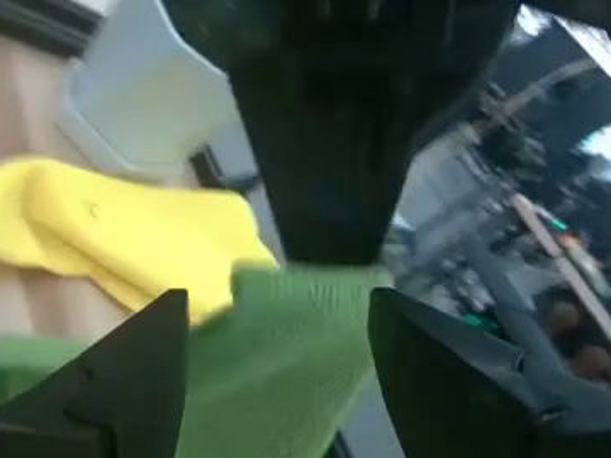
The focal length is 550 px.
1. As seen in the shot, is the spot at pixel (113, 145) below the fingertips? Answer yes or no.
no
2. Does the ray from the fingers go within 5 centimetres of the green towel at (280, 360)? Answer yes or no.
yes
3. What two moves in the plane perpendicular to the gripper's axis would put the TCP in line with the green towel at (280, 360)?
right: 0.2 centimetres / down: 2.4 centimetres
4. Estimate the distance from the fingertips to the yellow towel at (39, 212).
27.9 centimetres
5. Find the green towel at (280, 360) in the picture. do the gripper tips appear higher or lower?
higher
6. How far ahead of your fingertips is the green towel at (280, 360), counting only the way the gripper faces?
1.5 centimetres
